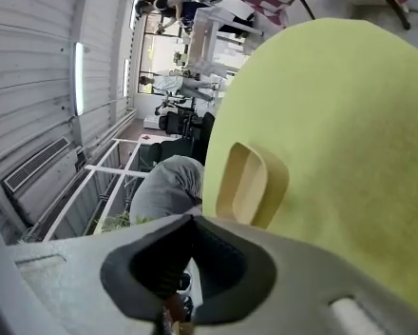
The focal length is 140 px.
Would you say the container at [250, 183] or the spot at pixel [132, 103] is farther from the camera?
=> spot at pixel [132, 103]
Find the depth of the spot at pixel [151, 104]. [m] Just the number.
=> 4.79
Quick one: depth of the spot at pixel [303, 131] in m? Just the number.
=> 0.17
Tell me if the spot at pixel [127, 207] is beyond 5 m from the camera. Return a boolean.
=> False
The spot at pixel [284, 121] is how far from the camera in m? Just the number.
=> 0.20
